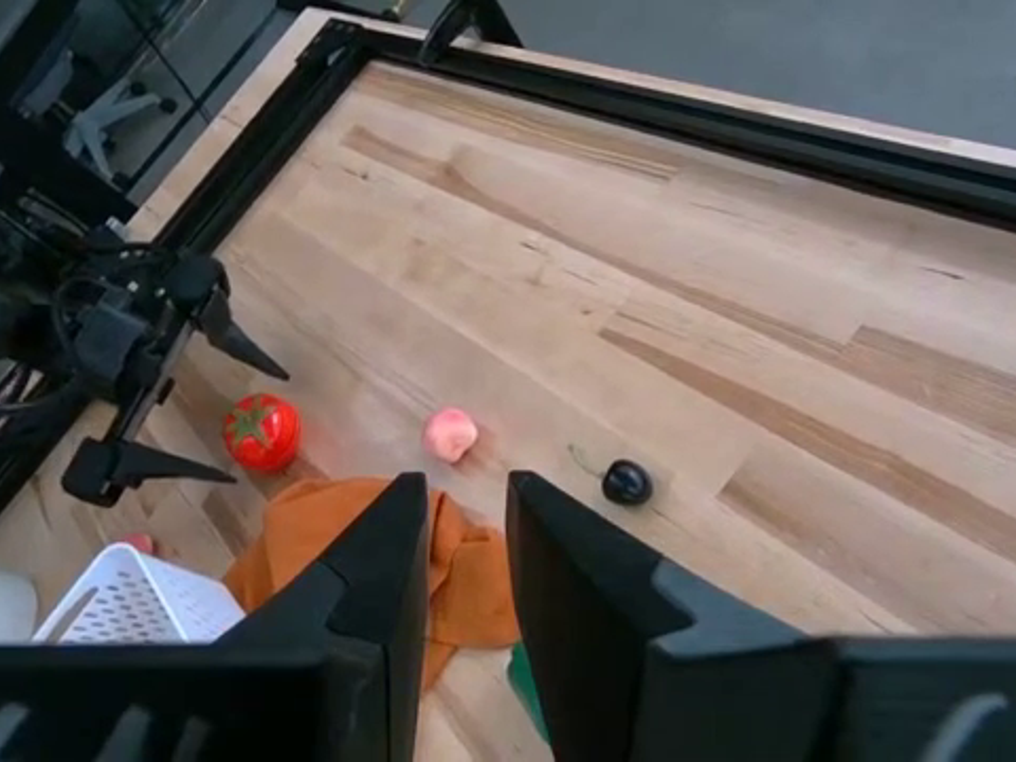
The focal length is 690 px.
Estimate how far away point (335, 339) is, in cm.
53.3
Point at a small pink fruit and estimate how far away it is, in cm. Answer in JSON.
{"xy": [449, 430], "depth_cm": 41.8}
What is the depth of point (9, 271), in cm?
41.0
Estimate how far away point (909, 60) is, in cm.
133.1
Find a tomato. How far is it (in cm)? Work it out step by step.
Location: (261, 426)
Edges: (223, 432), (299, 432)
Span in the image = 299 − 223 = 76 px
True span ≈ 5.3 cm
Depth = focal length × true span ÷ span in the image = 690 × 5.3 ÷ 76 = 48.1 cm
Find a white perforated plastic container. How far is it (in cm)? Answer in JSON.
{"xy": [121, 585], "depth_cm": 42.4}
